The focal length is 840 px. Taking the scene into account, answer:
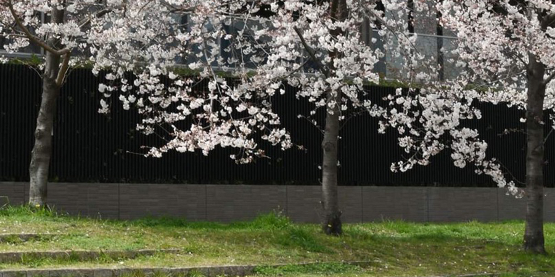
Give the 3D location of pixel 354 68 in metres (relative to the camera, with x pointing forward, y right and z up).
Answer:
(14.10, 1.29, 1.19)

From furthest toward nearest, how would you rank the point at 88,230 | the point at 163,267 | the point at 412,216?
1. the point at 412,216
2. the point at 88,230
3. the point at 163,267

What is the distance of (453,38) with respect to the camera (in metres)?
22.5

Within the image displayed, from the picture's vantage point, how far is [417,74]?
658 inches

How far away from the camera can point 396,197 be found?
2039cm

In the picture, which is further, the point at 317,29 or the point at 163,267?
the point at 317,29

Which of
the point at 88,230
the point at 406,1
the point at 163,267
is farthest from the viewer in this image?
the point at 406,1

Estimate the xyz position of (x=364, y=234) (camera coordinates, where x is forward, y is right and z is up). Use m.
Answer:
(15.56, 1.62, -1.78)

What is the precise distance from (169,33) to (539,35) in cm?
716

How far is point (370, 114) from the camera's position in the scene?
1975cm

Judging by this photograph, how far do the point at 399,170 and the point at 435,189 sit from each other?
119cm

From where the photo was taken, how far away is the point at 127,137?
698 inches

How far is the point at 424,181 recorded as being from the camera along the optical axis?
21.0m

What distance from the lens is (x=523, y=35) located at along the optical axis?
14.5 m

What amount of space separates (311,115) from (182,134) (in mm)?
6205

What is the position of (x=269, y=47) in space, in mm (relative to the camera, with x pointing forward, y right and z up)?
(18672, -185, 2026)

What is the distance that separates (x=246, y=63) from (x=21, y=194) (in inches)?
237

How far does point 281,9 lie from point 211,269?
525 centimetres

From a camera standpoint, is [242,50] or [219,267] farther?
[242,50]

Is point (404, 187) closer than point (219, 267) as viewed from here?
No

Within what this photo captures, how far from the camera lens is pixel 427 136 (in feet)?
59.9

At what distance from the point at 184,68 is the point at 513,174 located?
937 centimetres

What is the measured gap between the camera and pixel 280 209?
18922 mm
